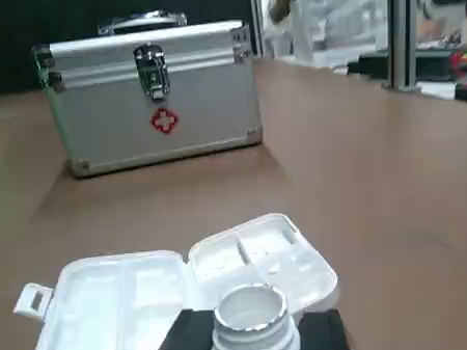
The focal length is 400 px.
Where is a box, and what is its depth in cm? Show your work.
Pixel: (137, 310)
Edge pixels: (38, 341), (312, 246)
Size in pixels = √((312 − 38)² + (341 − 246)²) = 290 px
True size ≈ 15.3 cm
Depth = focal length × true size / size in pixels = 400 × 15.3 / 290 = 21.1 cm
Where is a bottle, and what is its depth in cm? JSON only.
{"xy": [253, 335], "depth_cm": 11.8}
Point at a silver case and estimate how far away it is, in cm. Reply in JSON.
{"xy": [146, 91], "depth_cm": 48.0}
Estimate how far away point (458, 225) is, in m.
0.303
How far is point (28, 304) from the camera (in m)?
0.206
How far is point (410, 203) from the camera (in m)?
0.347
